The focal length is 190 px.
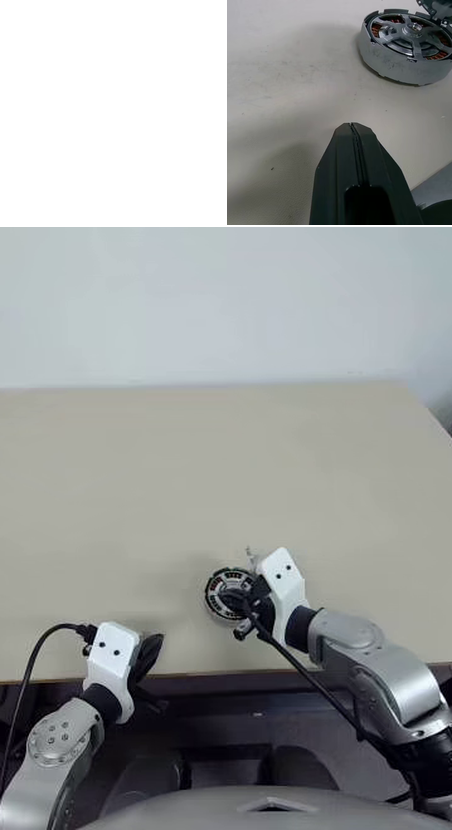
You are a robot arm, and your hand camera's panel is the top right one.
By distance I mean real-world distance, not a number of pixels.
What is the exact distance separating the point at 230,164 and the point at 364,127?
8.0 centimetres

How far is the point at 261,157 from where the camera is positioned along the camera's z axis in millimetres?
112

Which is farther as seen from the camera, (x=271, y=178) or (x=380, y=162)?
(x=271, y=178)

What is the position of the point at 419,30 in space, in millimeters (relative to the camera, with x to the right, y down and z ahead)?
(76, -78, 177)

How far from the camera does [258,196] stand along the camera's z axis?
0.323ft

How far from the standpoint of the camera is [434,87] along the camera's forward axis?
6.84 inches

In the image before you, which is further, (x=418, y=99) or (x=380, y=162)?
(x=418, y=99)

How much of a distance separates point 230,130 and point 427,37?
182mm

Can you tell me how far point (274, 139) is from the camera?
0.374 feet

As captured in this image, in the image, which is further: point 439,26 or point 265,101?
point 439,26

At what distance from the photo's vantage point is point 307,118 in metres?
0.128

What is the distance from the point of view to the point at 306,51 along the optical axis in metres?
0.179

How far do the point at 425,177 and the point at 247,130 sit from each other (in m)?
0.115

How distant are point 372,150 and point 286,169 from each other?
0.065m

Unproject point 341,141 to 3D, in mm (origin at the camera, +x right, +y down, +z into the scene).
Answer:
(1, 11, 71)

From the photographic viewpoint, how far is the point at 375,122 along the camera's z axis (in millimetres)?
136

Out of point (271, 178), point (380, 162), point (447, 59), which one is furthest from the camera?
point (447, 59)

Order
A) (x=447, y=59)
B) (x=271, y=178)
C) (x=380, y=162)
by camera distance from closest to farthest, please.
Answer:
(x=380, y=162) → (x=271, y=178) → (x=447, y=59)

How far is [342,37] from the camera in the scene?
20.0 centimetres

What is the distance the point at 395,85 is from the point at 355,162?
122 mm

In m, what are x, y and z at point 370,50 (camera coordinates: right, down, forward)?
(0.027, -0.054, 0.162)

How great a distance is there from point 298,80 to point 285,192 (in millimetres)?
88

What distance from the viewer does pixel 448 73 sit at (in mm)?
188
